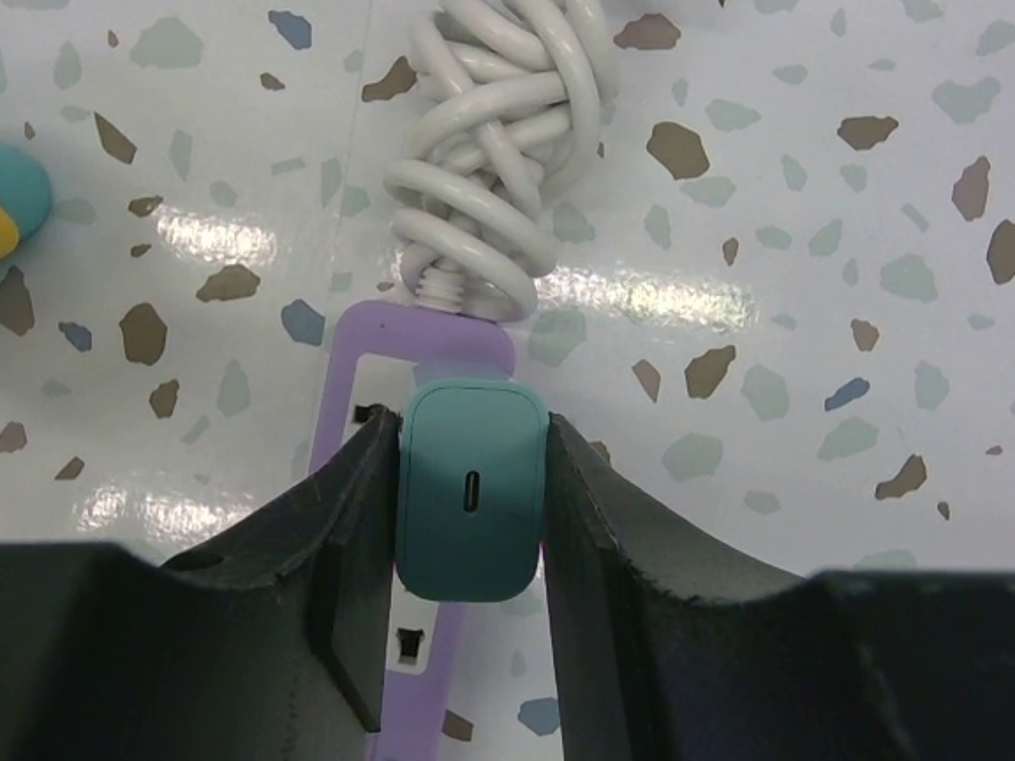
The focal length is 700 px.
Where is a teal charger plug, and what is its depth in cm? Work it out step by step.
Location: (474, 434)
Edges: (464, 599), (478, 379)
Apparent size = √((478 - 464)² + (599 - 379)²) = 220 px
Physical size ≈ 4.1 cm
Distance = focal length × physical size / apparent size = 700 × 4.1 / 220 = 13.0 cm
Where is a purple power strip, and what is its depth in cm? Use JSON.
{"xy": [420, 337], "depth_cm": 17.6}
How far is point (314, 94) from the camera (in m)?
0.21
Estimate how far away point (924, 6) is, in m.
0.22
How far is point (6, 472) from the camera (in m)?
0.21
